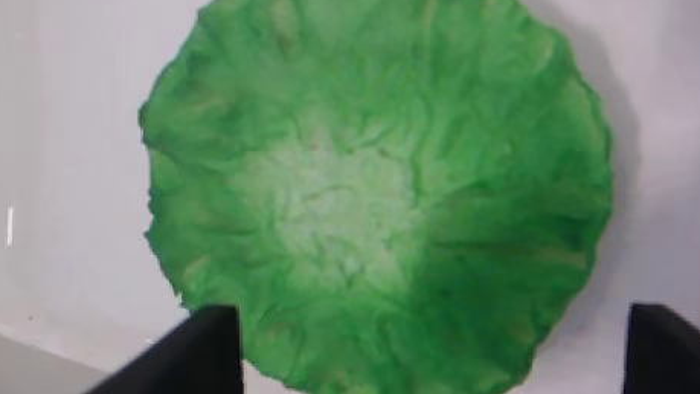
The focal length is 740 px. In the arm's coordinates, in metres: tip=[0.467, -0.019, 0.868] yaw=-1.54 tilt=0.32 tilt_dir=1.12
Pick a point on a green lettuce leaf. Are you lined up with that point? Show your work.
Green lettuce leaf: pixel (377, 144)
Going straight down, the gripper lands at: (501, 248)
Error right in the picture ≈ -0.032 m
Error up in the picture ≈ 0.024 m
Picture right, in the arm's axes = (cos(yaw), sin(yaw)) = (cos(-1.54), sin(-1.54)) = (0.031, -1.000)
Picture up, in the arm's axes = (-sin(yaw), cos(yaw)) = (1.000, 0.031)
Move = error right · picture right + error up · picture up = -0.032 · (0.031, -1.000) + 0.024 · (1.000, 0.031) = (0.023, 0.033) m
Target = tip + move = (0.467, -0.019) + (0.023, 0.033) = (0.490, 0.014) m
Length of the move = √(0.023² + 0.033²) = 0.040 m
Lined up (within 0.02 m)? 0.040 ≥ 0.02, so no
